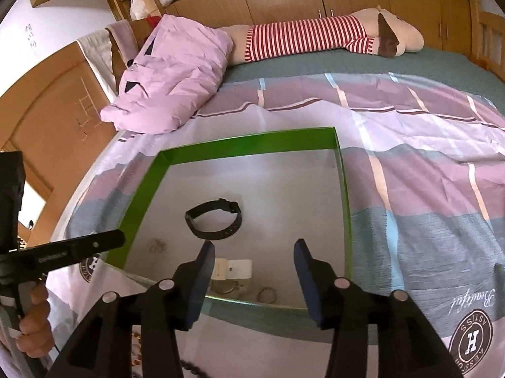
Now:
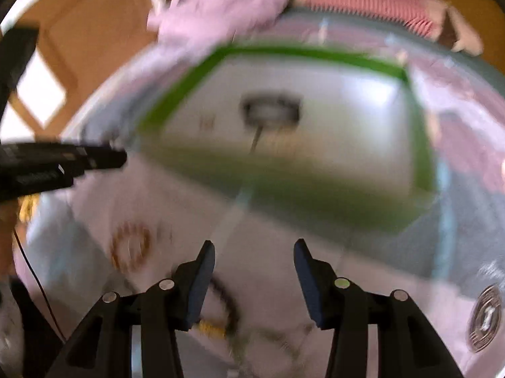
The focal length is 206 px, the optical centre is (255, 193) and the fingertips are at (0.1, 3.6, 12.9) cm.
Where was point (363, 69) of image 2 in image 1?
[295, 144]
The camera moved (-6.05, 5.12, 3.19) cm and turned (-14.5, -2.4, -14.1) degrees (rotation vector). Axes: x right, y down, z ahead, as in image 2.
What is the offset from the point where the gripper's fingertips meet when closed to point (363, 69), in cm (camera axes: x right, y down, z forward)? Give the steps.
In image 1: (295, 144)
Lens distortion: too large to triangulate
Depth ≈ 20.8 cm
Right of the camera ≈ 14.3 cm
Down from the camera ≈ -16.3 cm
From the fingertips = (right, down, depth) - fingertips = (14.3, -16.3, 20.8) - (0.1, 3.6, 12.9) = (14.2, -19.9, 7.9) cm
Between the fingers? no
